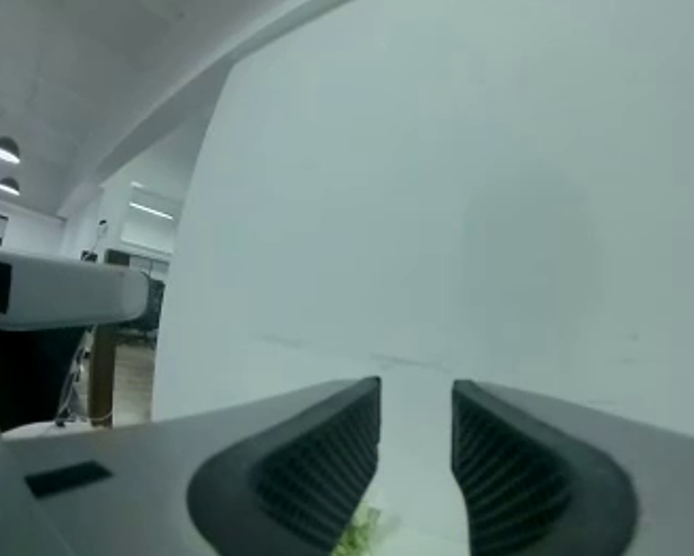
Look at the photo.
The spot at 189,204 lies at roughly 114.4 centimeters from the camera.
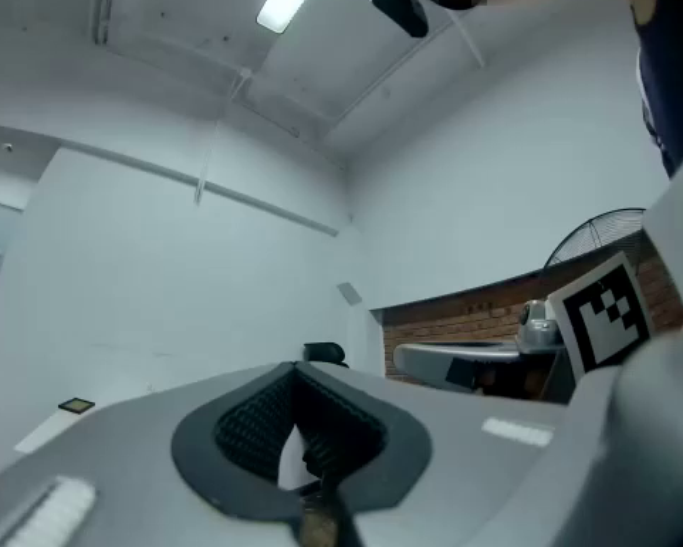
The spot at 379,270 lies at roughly 182.4 centimeters from the camera.
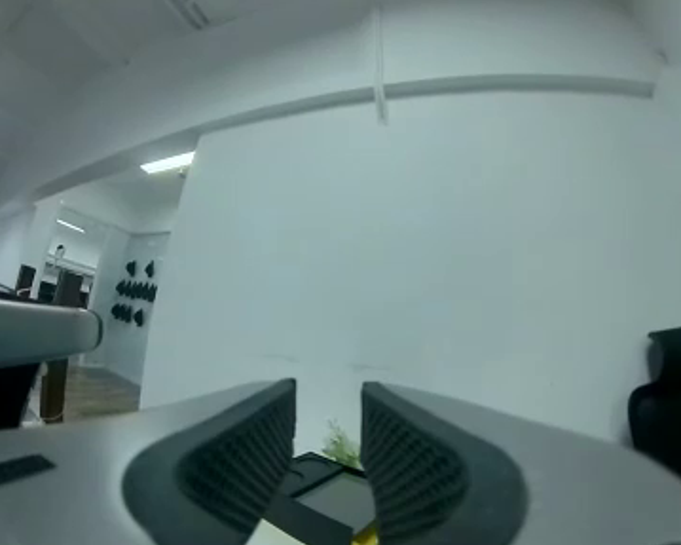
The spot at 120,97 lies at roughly 181.1 centimeters from the camera.
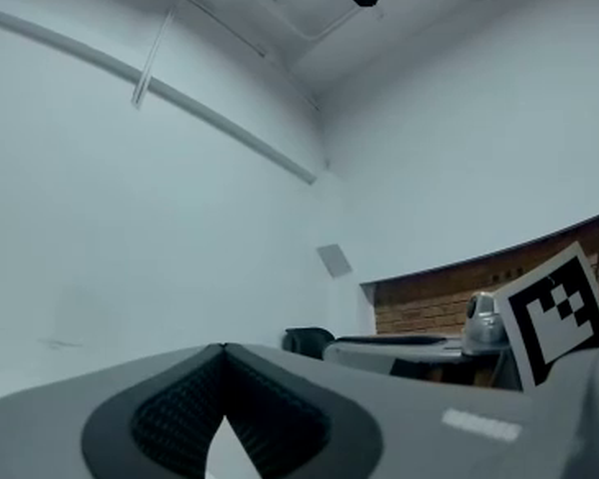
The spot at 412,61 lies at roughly 174.5 centimeters from the camera.
